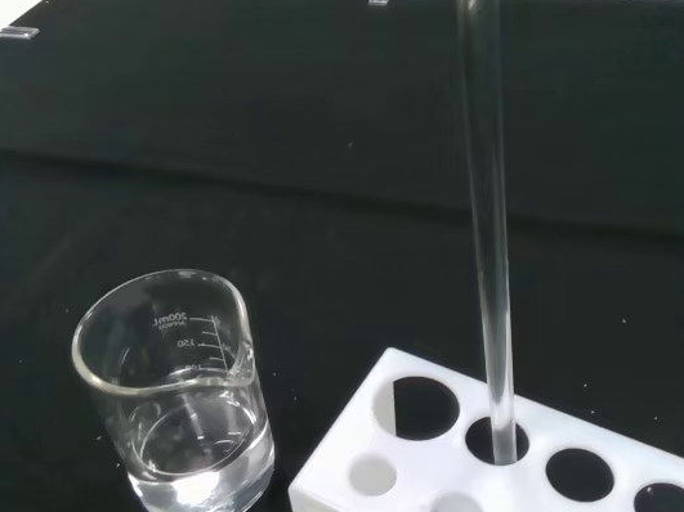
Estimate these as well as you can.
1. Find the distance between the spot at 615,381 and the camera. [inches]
It's about 15.6 in away.
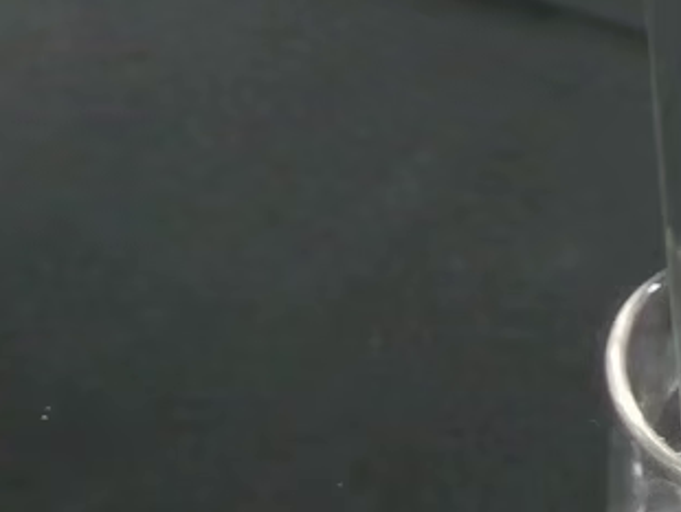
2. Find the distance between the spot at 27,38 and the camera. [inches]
It's about 21.1 in away.
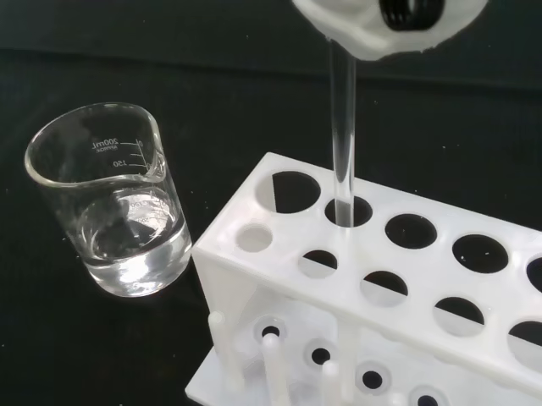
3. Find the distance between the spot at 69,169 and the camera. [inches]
It's about 11.6 in away.
